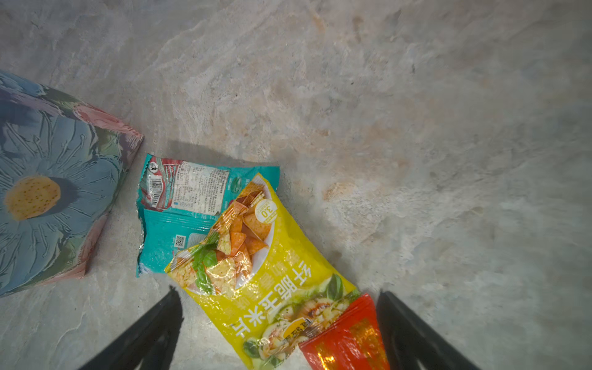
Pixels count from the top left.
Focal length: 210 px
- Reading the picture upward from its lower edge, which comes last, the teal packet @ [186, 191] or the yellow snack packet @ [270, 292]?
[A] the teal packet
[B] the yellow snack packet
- A
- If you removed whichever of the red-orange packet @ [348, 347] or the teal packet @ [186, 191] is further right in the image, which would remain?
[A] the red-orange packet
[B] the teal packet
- B
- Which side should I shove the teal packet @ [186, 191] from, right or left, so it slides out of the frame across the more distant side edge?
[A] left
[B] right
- A
